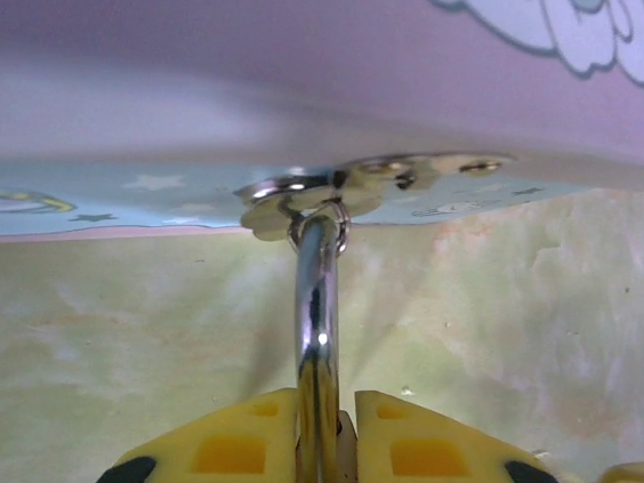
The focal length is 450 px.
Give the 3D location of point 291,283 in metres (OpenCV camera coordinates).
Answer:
(-0.007, 0.010, 0.111)

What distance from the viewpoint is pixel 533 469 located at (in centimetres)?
5.9

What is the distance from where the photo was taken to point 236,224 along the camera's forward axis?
0.311 ft

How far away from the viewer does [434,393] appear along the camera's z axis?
0.444ft

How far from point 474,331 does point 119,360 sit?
4.39 inches

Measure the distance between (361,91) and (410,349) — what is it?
0.356ft

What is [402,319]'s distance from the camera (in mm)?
131

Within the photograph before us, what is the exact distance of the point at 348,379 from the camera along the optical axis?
0.117 m

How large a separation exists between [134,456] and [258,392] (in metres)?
0.041

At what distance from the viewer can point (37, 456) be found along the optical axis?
0.250 feet

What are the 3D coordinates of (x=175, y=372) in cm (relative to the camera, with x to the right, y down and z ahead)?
(-3.0, 2.7, 9.2)

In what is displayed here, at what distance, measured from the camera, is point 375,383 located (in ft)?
0.401

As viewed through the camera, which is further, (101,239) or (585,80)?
(101,239)

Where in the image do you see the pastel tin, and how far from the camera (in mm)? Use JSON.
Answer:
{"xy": [299, 74], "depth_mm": 33}

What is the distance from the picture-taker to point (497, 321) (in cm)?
15.9

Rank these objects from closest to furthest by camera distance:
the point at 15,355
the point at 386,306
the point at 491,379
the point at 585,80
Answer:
the point at 585,80 → the point at 15,355 → the point at 386,306 → the point at 491,379

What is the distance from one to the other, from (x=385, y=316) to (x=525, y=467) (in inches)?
2.72

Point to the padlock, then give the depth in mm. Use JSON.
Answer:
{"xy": [318, 314], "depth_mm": 68}

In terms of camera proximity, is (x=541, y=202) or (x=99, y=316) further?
(x=541, y=202)
